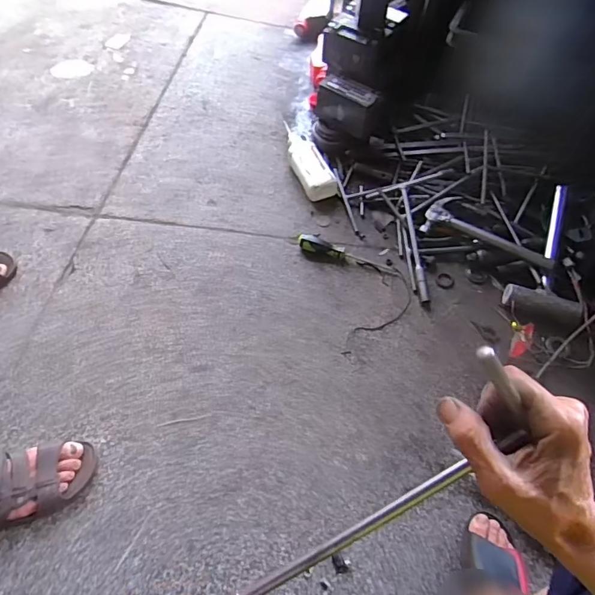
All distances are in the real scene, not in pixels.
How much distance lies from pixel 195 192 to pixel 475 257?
693 millimetres

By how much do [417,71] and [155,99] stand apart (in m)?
0.755

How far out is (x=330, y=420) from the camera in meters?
0.840

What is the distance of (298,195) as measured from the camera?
116.1 cm

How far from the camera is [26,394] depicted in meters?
0.853

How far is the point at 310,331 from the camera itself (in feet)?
3.092

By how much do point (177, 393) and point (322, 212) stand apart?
555mm

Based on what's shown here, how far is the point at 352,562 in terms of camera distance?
0.721 m

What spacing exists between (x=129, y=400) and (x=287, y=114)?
0.917m

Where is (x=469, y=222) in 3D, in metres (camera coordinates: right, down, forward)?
(0.401, -0.175, 1.063)

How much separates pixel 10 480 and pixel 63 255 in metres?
0.499

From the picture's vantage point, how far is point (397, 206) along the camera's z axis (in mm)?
1101

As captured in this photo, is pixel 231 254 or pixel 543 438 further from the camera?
pixel 231 254

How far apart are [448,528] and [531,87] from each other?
101.9 centimetres

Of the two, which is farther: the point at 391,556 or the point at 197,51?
the point at 197,51

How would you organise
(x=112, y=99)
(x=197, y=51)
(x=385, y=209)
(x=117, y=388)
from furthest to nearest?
(x=197, y=51)
(x=112, y=99)
(x=385, y=209)
(x=117, y=388)

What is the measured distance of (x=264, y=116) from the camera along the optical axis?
1330 mm

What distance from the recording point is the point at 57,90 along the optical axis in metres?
1.362

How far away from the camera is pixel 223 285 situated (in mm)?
994

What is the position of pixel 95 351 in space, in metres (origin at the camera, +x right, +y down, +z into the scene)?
(-0.399, 0.107, 0.903)

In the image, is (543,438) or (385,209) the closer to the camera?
(543,438)

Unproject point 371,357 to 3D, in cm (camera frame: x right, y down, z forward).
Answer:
(14.9, 12.0, 91.9)

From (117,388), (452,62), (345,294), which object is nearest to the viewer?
(117,388)
